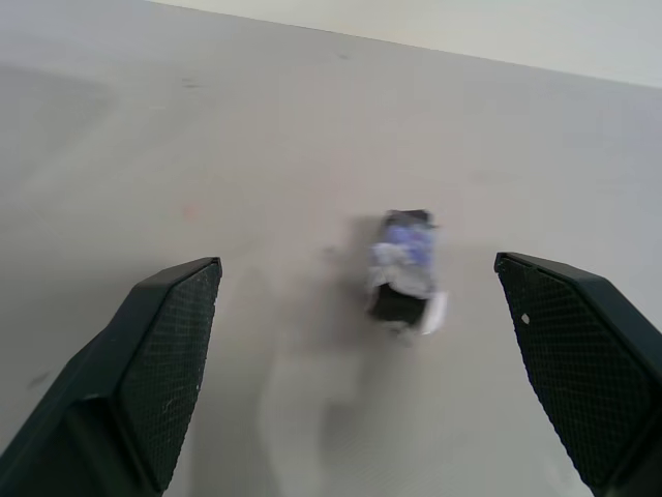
distance from camera to pixel (x=593, y=346)?
A. 0.8 inches
B. 4.9 inches
C. 1.5 inches
D. 2.7 inches
=> D
How far is pixel (x=567, y=351) from where the picture was taken?
A. 2.9 inches
B. 1.7 inches
=> A
what's the real distance pixel (x=378, y=256) to pixel (x=576, y=275)
A. 2.3 inches
B. 1.6 inches
=> A
Report the depth difference of pixel (x=437, y=339) with respect to pixel (x=552, y=369).
A. 5.5 inches
B. 10.6 inches
C. 2.9 inches
D. 1.5 inches
=> D
Find the depth of pixel (x=580, y=335).
A. 4.8 inches
B. 2.8 inches
=> B
